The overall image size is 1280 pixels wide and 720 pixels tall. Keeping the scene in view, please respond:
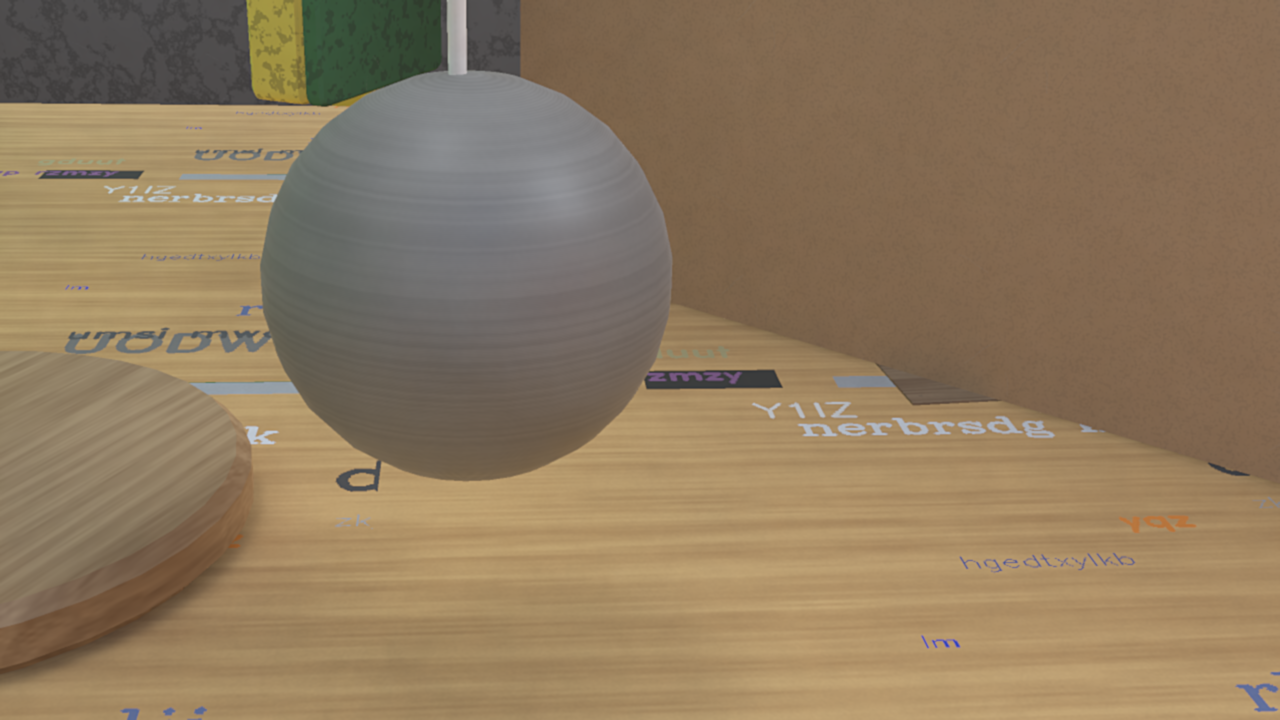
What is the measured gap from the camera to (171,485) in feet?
1.02

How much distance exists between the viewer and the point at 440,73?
24.0 cm

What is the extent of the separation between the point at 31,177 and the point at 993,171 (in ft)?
1.22

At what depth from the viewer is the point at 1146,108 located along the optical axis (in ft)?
1.16

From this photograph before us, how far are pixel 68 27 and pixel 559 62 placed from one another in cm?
404.3

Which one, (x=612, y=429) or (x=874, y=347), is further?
(x=874, y=347)

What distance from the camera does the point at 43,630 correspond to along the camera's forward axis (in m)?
0.27

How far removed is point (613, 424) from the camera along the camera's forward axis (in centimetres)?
38.1

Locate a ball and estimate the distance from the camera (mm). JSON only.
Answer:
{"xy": [466, 275], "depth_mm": 216}

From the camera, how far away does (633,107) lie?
45.3cm

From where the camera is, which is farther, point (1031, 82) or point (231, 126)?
point (231, 126)

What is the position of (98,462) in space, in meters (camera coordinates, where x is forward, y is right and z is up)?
(0.320, -0.114, -0.022)

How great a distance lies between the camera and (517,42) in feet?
12.54

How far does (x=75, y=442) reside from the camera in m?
0.33

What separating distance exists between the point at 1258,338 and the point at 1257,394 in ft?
0.04

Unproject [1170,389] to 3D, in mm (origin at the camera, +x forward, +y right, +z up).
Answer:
(370, 129, -7)

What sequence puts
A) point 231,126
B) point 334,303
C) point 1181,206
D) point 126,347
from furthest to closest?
point 231,126
point 126,347
point 1181,206
point 334,303

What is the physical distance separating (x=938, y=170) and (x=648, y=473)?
0.373 feet
